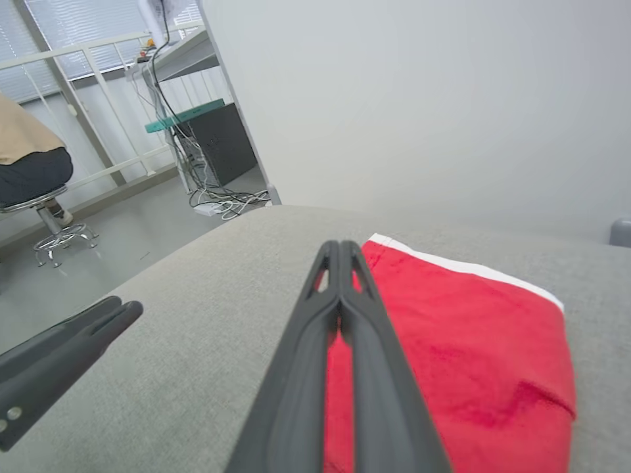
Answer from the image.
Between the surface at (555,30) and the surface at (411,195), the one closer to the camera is the surface at (555,30).
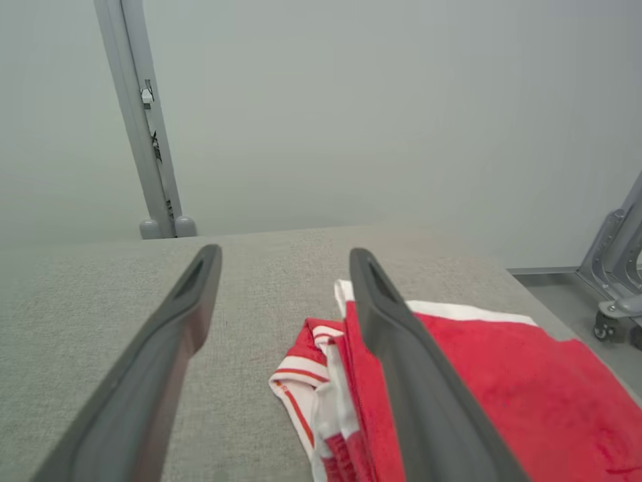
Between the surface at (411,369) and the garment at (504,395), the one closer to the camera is the surface at (411,369).
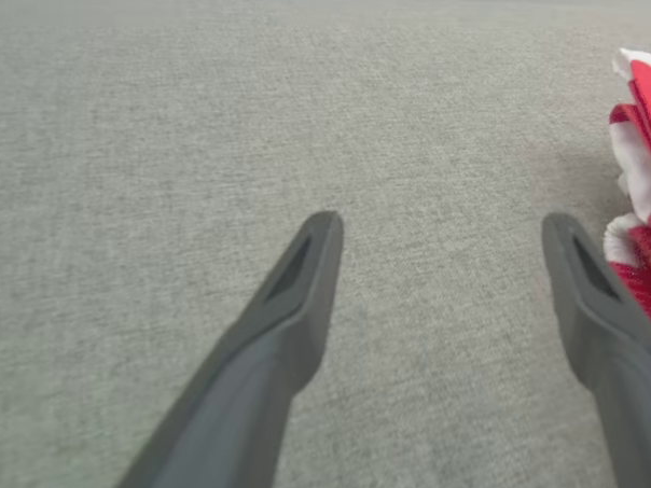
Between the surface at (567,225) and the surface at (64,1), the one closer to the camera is the surface at (567,225).
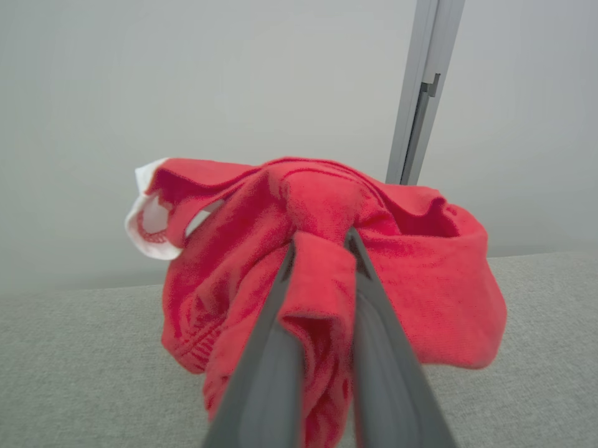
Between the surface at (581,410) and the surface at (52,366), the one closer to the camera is the surface at (581,410).
